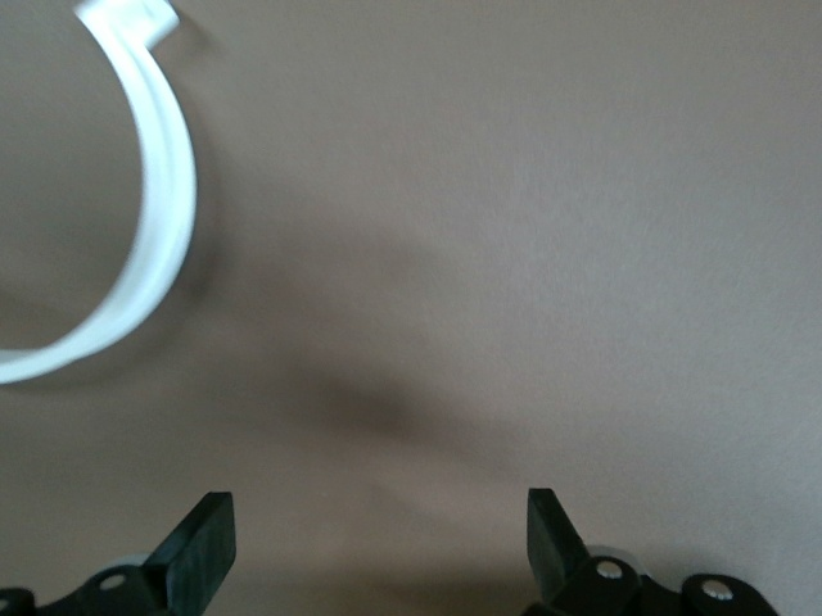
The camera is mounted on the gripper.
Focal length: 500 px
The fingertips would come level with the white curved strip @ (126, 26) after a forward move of 2.3 cm.
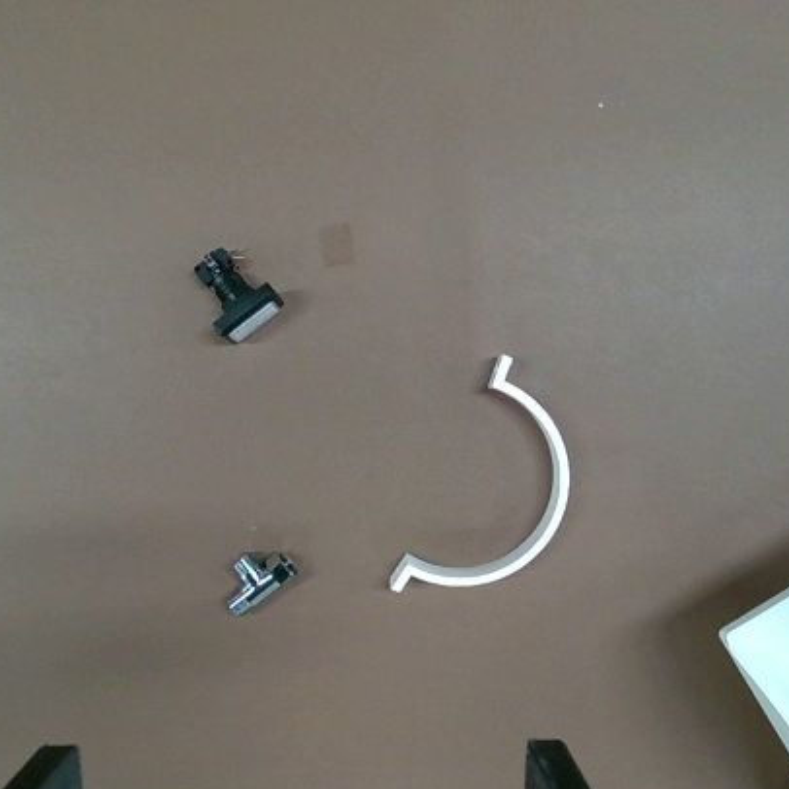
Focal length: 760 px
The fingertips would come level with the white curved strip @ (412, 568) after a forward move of 40.1 cm.
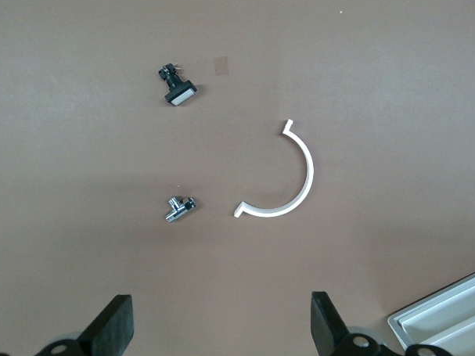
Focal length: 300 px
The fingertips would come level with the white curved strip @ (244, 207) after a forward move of 37.6 cm.
